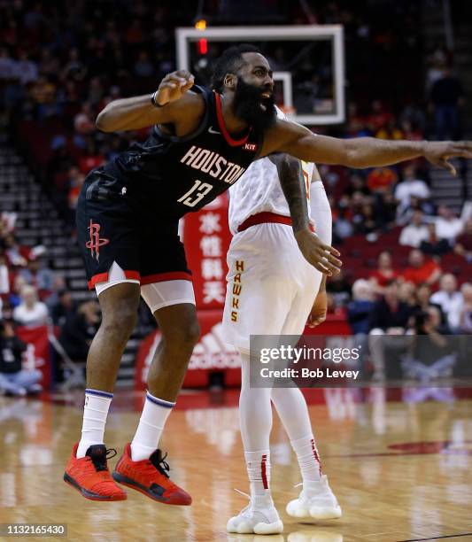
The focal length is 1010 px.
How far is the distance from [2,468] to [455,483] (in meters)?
3.24

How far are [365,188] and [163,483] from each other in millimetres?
15260

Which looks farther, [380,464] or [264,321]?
[380,464]

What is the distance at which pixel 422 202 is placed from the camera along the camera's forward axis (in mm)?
19359

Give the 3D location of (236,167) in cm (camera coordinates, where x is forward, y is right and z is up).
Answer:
(504, 0, 51)

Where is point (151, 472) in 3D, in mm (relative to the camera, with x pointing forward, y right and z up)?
(5105, -425, -1019)

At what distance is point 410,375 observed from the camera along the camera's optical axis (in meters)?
14.2

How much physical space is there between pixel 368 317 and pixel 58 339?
4613mm

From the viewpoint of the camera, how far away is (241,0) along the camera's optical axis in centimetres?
1458

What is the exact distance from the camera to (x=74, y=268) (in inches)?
743

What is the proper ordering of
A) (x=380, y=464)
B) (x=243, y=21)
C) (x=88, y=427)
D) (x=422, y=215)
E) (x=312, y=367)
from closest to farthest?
(x=88, y=427) → (x=312, y=367) → (x=380, y=464) → (x=243, y=21) → (x=422, y=215)

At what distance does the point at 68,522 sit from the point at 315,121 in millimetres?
9439

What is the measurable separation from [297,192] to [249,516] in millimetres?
1680

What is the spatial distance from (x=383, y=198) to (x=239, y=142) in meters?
14.6

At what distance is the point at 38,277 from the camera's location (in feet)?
56.5

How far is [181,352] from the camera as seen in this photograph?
527cm

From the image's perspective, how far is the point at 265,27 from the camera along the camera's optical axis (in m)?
15.4

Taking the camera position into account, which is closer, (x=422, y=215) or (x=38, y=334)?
(x=38, y=334)

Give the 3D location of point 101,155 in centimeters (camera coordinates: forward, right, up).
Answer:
(2005, -267, 229)

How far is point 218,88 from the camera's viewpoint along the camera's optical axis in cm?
507

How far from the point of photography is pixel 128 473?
5.12 m

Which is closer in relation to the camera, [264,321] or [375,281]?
[264,321]

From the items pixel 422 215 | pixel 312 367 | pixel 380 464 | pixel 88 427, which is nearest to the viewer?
pixel 88 427
